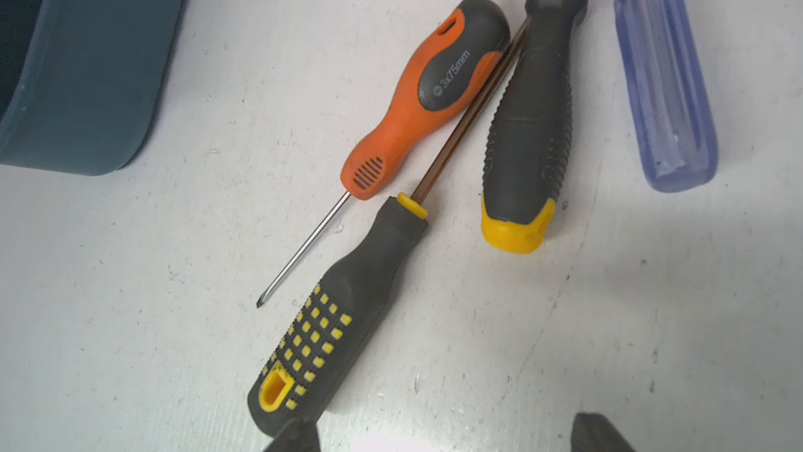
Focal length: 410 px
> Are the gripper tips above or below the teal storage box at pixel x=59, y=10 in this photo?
Below
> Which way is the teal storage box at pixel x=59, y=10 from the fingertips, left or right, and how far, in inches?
7.0 left
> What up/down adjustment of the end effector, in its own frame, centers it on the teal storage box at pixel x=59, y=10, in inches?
2.8 up
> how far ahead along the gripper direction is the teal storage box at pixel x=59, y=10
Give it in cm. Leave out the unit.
15.2
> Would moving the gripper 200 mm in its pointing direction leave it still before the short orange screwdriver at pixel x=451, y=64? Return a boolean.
False
